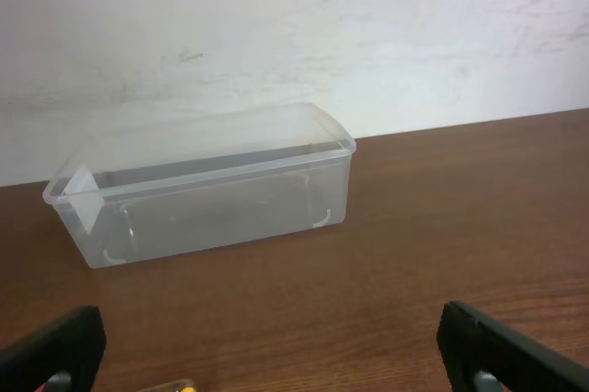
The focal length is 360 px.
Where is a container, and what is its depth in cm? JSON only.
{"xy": [167, 190], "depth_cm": 33.6}
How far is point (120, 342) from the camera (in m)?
0.30
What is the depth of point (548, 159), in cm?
50.9
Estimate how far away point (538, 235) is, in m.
0.37
